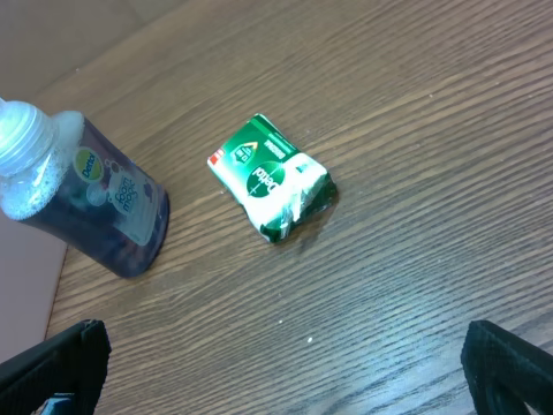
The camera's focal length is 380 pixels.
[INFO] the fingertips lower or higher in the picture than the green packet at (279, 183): lower
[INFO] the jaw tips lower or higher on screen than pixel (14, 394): higher
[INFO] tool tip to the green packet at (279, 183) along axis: 15 cm
